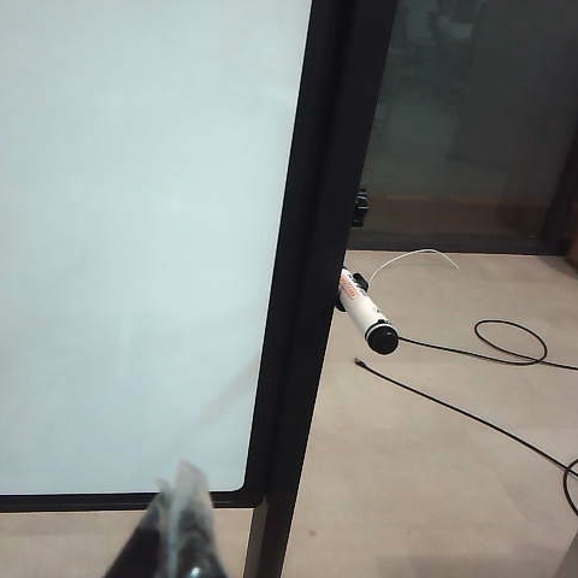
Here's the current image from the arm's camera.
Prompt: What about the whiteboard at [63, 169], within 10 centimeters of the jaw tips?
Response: no

